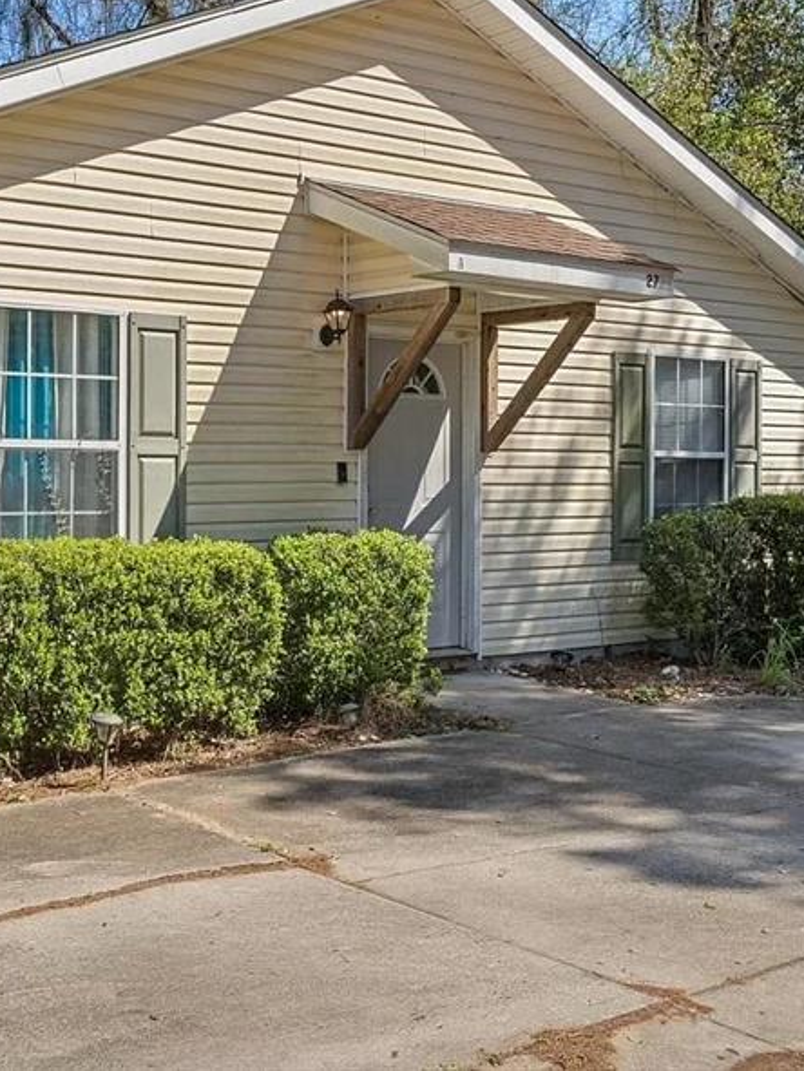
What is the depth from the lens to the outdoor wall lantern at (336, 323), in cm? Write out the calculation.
Edges: (340, 293), (326, 347)
Real size parallel to the image plane ≈ 35.5 cm
Apparent size = √((340 - 326)² + (347 - 293)²) = 56 px
Focal length ≈ 1360 px
Distance = focal length × real size / apparent size = 1360 × 35.5 / 56 = 862.1 cm
